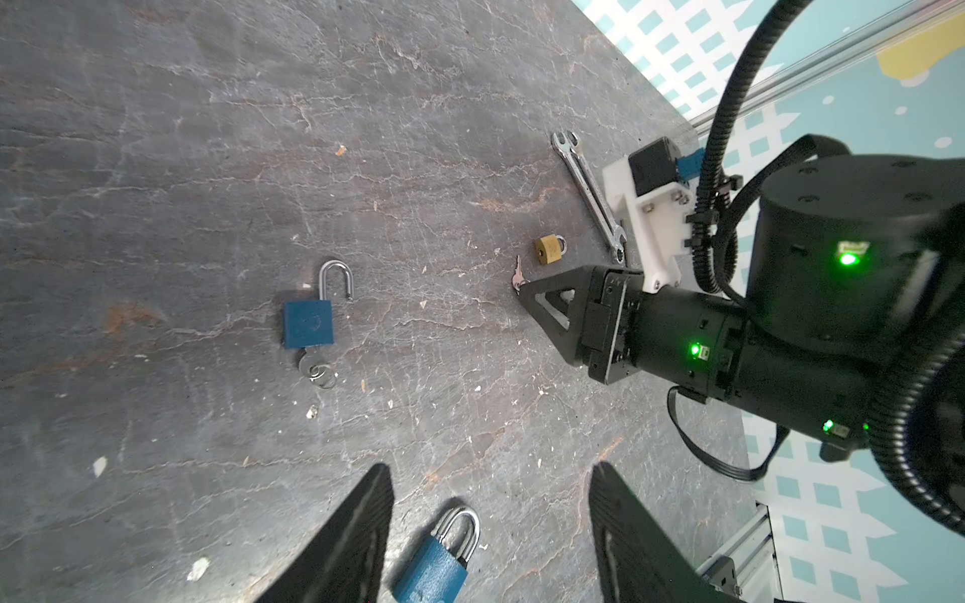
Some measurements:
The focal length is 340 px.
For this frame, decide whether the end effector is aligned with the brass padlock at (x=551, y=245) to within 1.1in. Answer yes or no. no
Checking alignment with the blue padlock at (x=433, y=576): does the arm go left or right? left
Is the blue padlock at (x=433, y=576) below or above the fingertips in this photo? below
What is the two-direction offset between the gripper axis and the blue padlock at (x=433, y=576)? 32mm to the left, 147mm down
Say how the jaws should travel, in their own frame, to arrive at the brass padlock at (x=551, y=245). 66mm to the right, 25mm down, 255mm forward
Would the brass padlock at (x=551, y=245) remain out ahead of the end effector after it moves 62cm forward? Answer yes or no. no
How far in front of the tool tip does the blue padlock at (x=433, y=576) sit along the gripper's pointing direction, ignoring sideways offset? 49mm
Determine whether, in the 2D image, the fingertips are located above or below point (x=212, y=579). above
